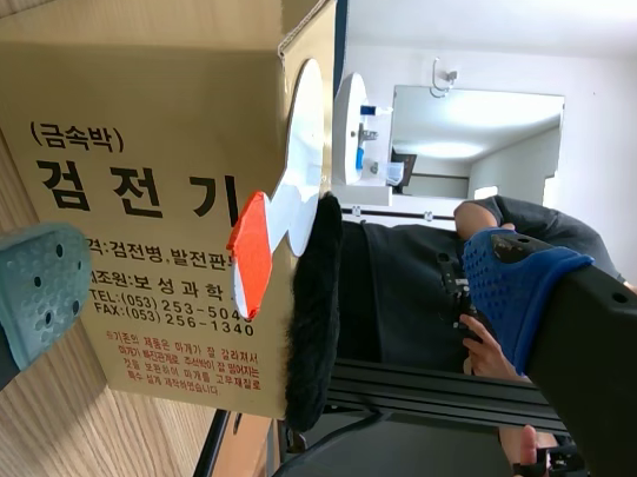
Please report the distance between the lens and pixel column 612, row 80. (in cm) Just the number.
Answer:
241
Tell me if pixel column 385, row 47 is nearer to the camera than 100 centimetres.
Answer:
No
Pick the nearer of pixel column 604, row 1 and pixel column 87, row 60.
Answer:
pixel column 87, row 60
What depth does the camera see pixel column 602, row 217 at? (in cm) Just the number.
Answer:
247
Estimate, in the real 3D scene, the distance from pixel column 385, row 47 to pixel column 87, row 60. (in cm) Just the number.
Answer:
270
Give an estimate of the distance between pixel column 612, row 80 and pixel column 575, row 90. (in cm) Just the number.
Answer:
19
Please report how much more distance separates the camera from pixel column 575, row 90 than from pixel column 265, row 28. (in cm) Just the number.
Answer:
231
